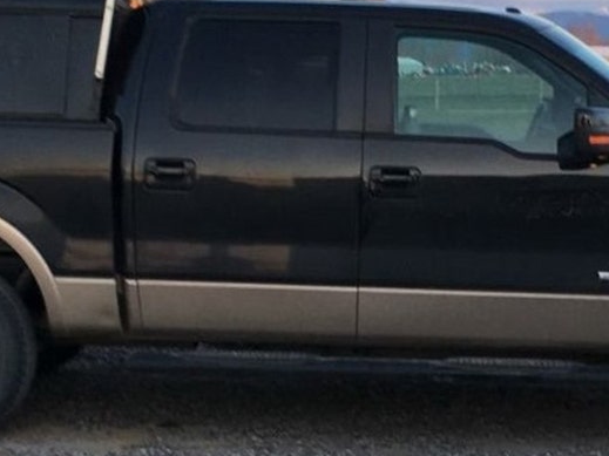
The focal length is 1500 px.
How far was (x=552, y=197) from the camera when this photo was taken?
20.5 ft

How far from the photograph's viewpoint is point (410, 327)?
251 inches

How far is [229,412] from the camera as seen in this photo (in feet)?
23.5

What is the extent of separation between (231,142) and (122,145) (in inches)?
18.3

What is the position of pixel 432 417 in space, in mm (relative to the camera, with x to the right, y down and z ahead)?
(602, 893, 7057)

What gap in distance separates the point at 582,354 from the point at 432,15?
1.61 m

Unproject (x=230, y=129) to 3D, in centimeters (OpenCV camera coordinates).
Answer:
(-32, -42, 641)

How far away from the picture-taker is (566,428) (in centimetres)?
686

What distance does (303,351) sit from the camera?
663cm

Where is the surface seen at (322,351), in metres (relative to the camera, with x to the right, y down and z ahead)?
(0.08, 0.54, 6.63)

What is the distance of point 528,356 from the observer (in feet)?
21.3

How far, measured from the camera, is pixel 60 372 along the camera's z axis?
8.01 metres

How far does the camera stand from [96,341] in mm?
6642

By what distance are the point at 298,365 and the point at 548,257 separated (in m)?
1.24

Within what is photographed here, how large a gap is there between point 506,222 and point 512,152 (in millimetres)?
294

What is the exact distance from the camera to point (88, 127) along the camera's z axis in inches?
251

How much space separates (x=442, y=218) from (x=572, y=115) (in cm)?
70

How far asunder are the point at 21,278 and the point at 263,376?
1.17 metres
